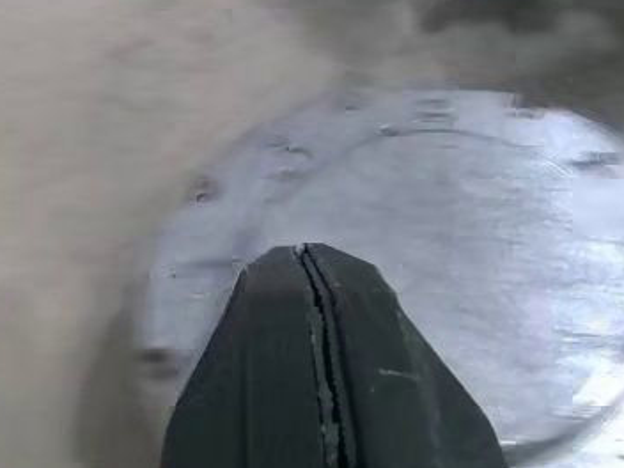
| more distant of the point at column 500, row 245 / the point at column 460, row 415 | point at column 500, row 245 |
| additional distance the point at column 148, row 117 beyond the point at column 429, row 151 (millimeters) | 42 |
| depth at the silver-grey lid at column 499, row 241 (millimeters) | 115 |
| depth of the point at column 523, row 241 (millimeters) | 115 |
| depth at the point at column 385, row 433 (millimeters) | 62 |
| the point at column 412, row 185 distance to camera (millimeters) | 121 |
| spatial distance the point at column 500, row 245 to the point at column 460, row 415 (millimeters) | 51 |
